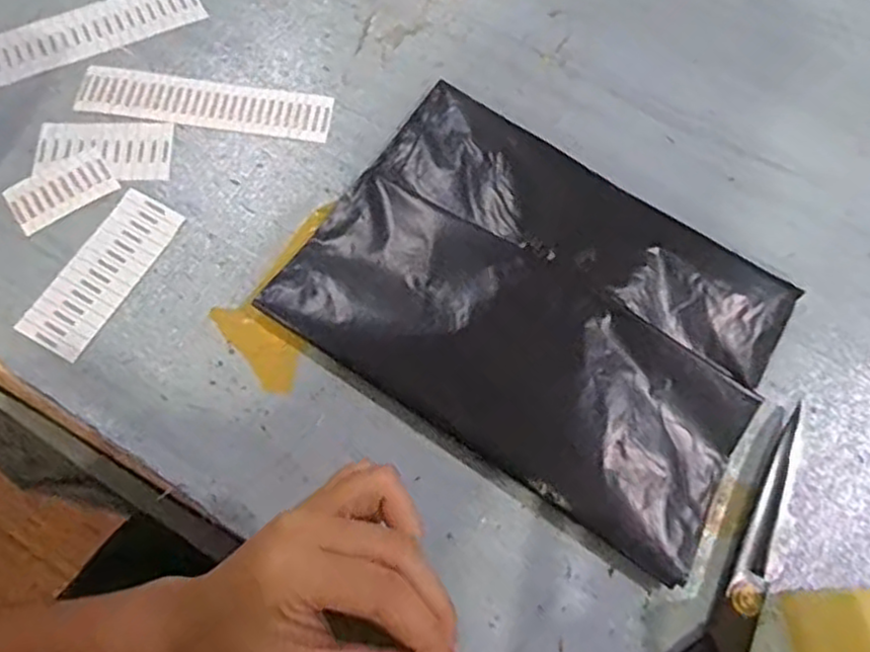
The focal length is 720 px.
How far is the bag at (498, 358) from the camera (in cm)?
43.9
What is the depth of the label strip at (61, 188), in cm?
47.0
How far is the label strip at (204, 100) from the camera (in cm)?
50.0
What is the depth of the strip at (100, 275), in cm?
44.8
